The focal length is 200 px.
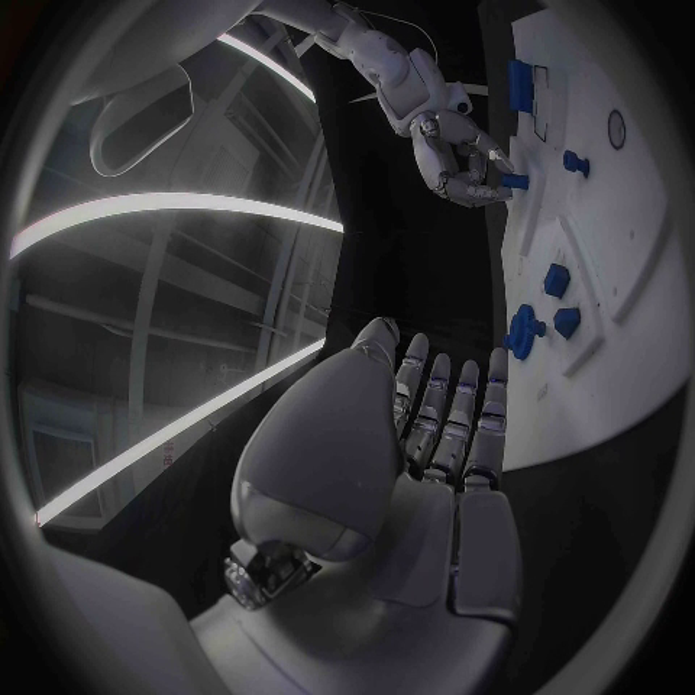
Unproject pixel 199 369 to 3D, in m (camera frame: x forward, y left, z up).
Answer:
(1.942, 1.814, -0.184)

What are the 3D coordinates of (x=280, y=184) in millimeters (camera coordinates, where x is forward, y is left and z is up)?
(2154, 935, 1756)

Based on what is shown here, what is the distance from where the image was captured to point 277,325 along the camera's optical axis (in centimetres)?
232.2

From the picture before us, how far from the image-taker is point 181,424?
1.109 m

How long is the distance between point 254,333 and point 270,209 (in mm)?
1418

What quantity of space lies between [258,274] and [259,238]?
367mm

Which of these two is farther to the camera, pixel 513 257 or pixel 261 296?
pixel 261 296

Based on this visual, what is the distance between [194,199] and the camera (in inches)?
35.37

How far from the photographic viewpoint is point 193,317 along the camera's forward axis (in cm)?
171.9

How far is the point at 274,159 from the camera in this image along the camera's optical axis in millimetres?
1966

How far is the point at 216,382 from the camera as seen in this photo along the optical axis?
2.159 m

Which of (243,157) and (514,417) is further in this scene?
(243,157)

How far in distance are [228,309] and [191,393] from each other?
0.938m

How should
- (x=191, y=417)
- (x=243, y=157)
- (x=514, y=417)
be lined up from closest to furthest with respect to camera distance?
(x=514, y=417)
(x=191, y=417)
(x=243, y=157)

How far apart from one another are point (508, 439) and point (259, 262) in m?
2.631

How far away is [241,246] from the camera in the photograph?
6.445 feet

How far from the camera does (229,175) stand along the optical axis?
1612 mm
